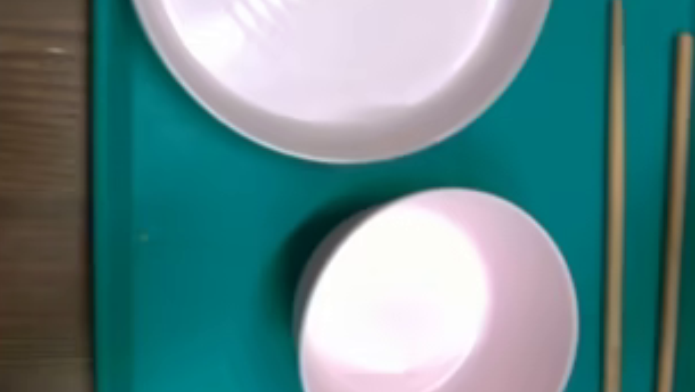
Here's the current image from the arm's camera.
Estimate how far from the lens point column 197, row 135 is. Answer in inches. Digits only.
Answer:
12.0
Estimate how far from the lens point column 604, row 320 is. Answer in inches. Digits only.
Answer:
15.3
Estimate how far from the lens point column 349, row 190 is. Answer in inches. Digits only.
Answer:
13.1
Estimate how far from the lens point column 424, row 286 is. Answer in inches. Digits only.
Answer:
13.7
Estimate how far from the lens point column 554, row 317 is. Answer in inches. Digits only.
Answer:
13.7
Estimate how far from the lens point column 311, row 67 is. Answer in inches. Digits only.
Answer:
12.4
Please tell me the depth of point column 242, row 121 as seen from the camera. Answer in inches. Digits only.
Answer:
11.6
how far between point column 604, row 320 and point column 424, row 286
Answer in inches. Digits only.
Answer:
3.9
